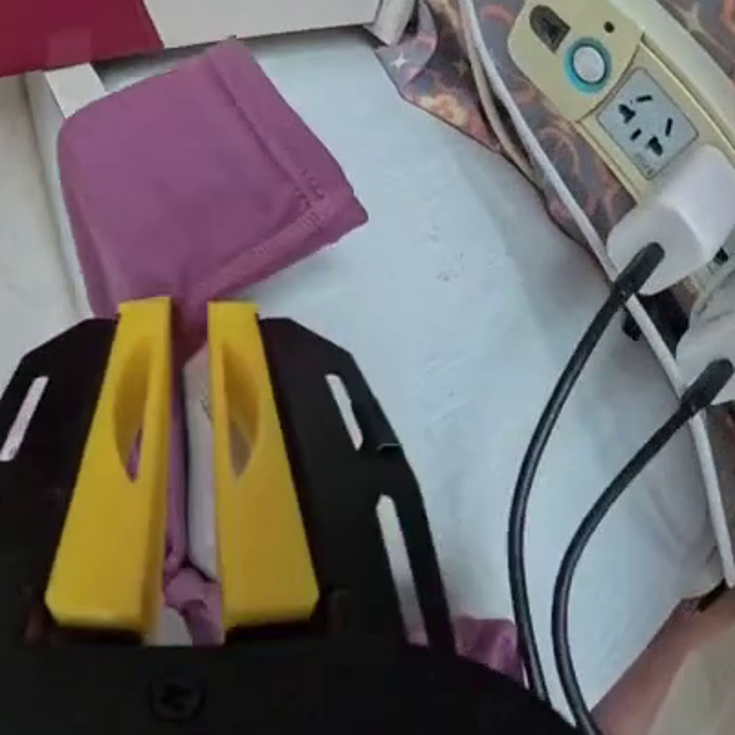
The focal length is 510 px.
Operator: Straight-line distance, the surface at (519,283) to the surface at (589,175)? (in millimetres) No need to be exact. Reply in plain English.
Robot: Estimated: 71 millimeters.
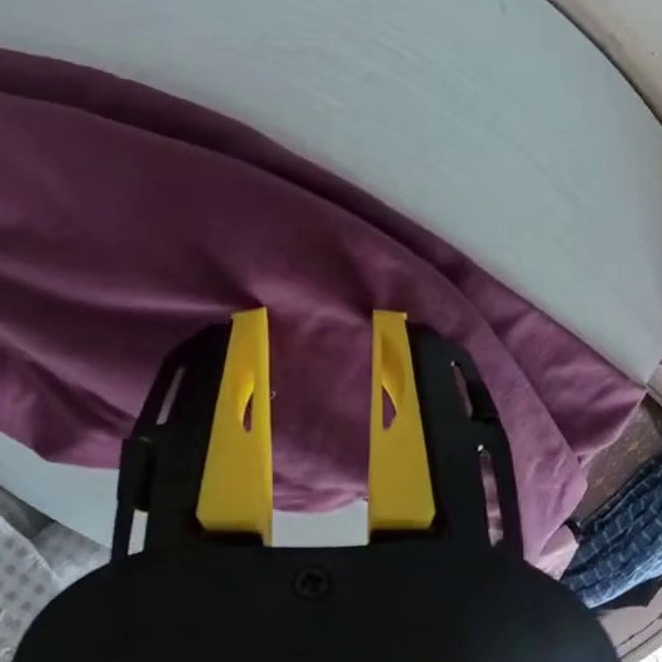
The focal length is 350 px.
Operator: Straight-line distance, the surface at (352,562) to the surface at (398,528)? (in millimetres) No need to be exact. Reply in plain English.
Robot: Estimated: 16 millimeters.
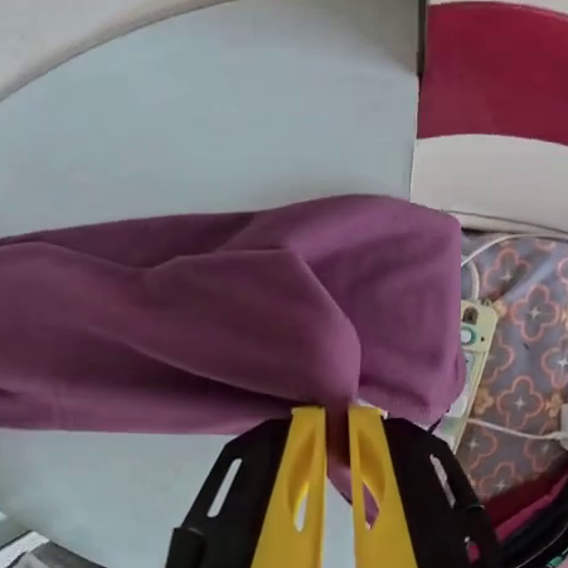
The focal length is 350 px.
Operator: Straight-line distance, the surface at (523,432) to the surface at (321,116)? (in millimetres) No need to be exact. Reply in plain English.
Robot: Estimated: 407 millimeters.
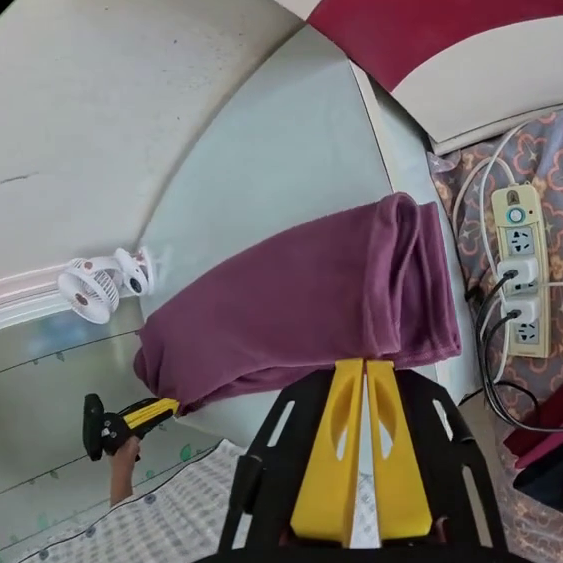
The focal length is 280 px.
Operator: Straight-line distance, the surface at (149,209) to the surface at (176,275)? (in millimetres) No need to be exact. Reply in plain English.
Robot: Estimated: 205 millimeters.
